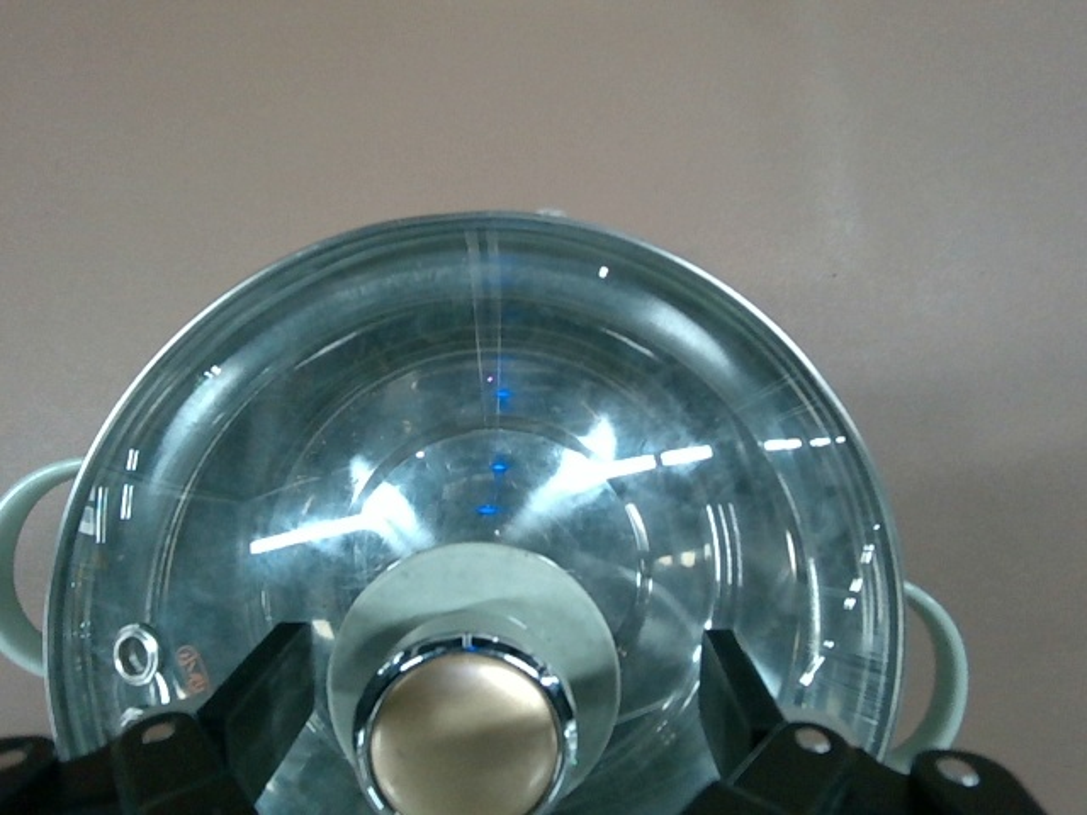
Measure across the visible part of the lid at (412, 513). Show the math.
Actual span: about 22.2 cm
Endpoints: (68, 513), (887, 513)
Span in the image = 887 - 68 = 819 px
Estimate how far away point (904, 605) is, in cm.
18.0
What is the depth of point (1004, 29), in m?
0.339
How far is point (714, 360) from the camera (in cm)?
18.8
